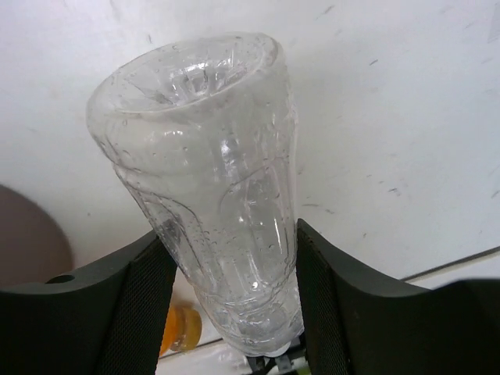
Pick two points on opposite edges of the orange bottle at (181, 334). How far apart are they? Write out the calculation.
Physical span ~ 4.1 cm
Edges: (178, 350), (187, 307)
Span in pixels = sqrt((187 - 178)**2 + (350 - 307)**2) = 44 px
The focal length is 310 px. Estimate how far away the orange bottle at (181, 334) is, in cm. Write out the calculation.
Depth = focal length * physical span / span in pixels = 310 * 4.1 / 44 = 28.9 cm
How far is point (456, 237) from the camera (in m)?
0.345
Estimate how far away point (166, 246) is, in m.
0.124
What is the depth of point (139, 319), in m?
0.092
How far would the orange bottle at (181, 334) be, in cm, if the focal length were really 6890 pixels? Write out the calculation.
Depth = focal length * physical span / span in pixels = 6890 * 4.1 / 44 = 642.0 cm
